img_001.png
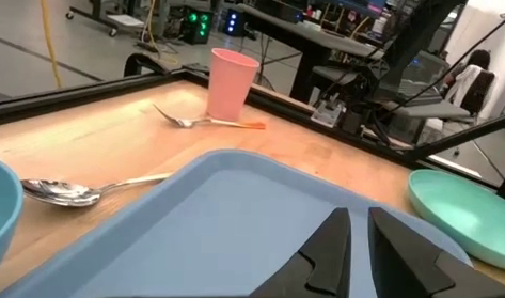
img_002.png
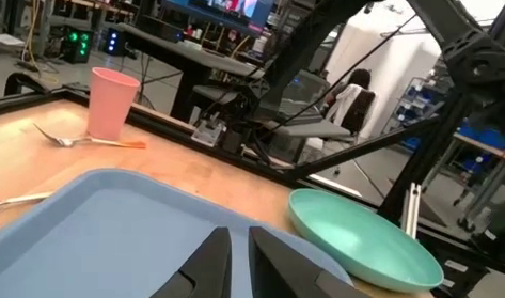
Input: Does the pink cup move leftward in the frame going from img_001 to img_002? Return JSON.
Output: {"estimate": "yes"}
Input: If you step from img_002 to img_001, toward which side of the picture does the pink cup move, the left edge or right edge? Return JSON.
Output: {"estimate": "right edge"}
